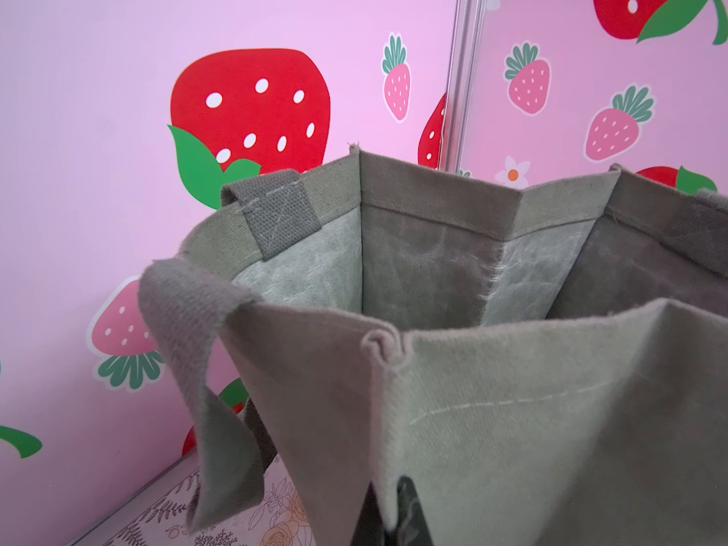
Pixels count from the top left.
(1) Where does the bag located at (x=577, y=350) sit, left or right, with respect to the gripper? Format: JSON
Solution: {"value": "right"}
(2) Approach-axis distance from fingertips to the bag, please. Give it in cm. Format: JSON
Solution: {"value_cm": 0.9}
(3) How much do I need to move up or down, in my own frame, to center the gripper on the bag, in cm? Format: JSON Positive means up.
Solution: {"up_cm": 3.8}
